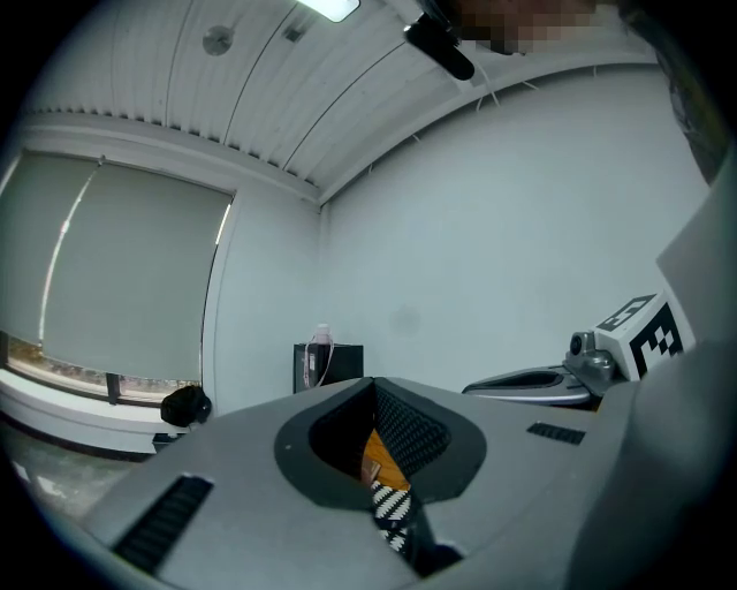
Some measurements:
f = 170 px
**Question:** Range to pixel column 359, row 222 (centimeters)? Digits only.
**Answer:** 157.7

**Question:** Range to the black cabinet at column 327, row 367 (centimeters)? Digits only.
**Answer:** 104.3

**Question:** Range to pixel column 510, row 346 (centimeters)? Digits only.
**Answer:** 65.5

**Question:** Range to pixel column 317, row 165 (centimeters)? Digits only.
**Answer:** 164.9

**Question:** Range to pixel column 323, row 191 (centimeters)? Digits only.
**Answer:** 193.9

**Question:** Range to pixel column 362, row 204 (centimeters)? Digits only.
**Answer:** 160.4

